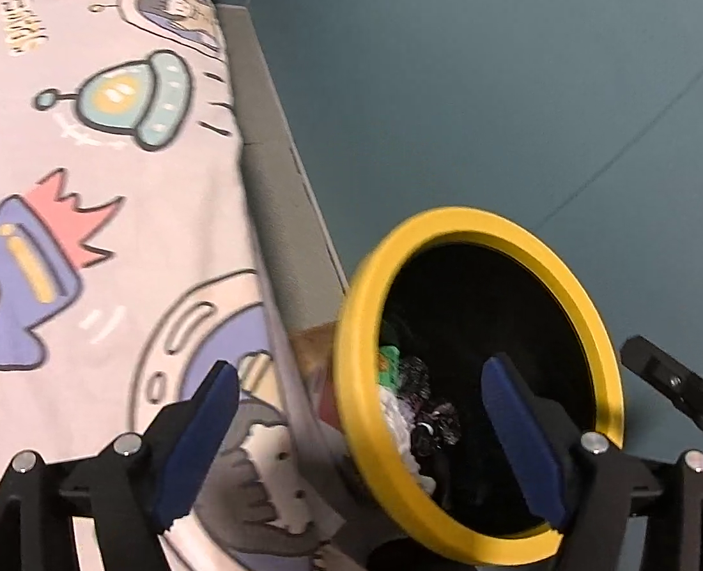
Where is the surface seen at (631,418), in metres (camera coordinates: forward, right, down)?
(0.355, 0.325, 0.161)

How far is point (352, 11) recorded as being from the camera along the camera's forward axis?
28.09 inches

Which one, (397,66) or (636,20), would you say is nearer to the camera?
(636,20)

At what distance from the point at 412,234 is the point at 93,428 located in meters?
0.24

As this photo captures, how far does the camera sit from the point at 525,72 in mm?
418

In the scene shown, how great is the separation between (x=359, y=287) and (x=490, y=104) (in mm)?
401

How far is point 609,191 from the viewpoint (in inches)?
14.19

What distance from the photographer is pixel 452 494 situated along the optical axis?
1.204 feet

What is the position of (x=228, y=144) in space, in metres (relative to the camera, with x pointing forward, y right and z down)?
(0.334, -0.115, -0.129)

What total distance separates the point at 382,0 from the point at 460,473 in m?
0.81

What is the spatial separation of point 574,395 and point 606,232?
18.7 centimetres

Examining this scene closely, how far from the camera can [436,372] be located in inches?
18.34

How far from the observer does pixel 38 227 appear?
221 mm

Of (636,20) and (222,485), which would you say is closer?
(222,485)

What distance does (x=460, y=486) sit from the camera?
0.37 m

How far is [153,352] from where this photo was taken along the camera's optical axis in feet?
0.73

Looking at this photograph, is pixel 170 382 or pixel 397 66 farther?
pixel 397 66

